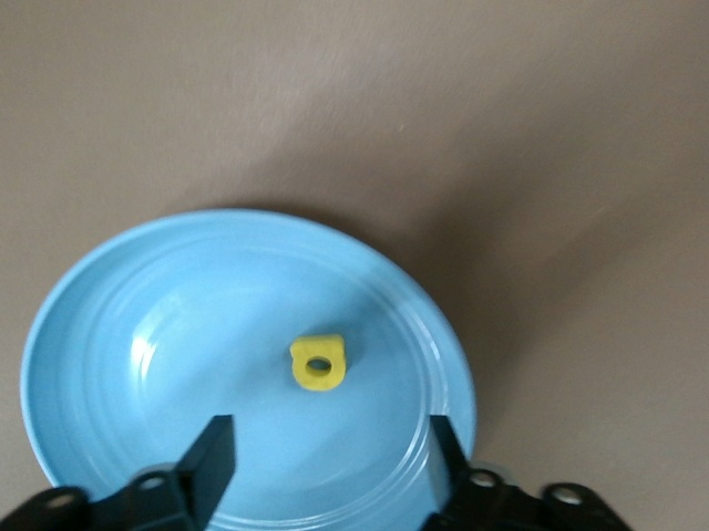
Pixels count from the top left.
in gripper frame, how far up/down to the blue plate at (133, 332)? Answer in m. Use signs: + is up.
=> 0.031
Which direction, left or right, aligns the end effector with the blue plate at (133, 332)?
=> left
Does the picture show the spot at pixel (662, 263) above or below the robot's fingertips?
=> above
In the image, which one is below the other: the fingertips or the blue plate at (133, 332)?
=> the fingertips
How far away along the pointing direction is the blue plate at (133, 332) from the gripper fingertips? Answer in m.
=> 0.032
